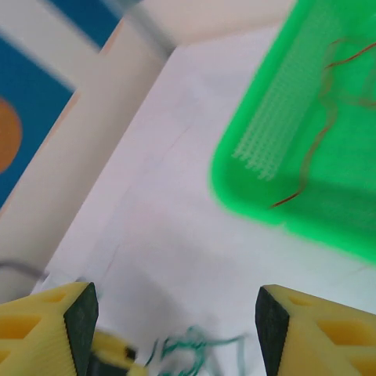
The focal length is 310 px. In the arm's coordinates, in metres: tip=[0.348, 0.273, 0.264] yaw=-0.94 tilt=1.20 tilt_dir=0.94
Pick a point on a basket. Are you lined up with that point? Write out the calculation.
Basket: pixel (291, 102)
Where the gripper would land if lowered vertically: (363, 370)
Offset right in the picture ≈ 0.019 m, after correcting for the viewing angle (in raw pixels, the point is left of the landing spot)
Offset up in the picture ≈ 0.277 m
Picture right, in the arm's axes = (cos(yaw), sin(yaw)) = (cos(-0.94), sin(-0.94)) = (0.590, -0.808)
Picture up, in the arm's axes = (-sin(yaw), cos(yaw)) = (0.808, 0.590)
Move = offset right × picture right + offset up × picture up = 0.019 × (0.590, -0.808) + 0.277 × (0.808, 0.590) = (0.235, 0.148) m
Goal = tip + move = (0.348, 0.273) + (0.235, 0.148) = (0.583, 0.421) m
Distance to move = √(0.235² + 0.148²) = 0.278 m
Lined up (within 0.02 m)? 0.278 ≥ 0.02, so no
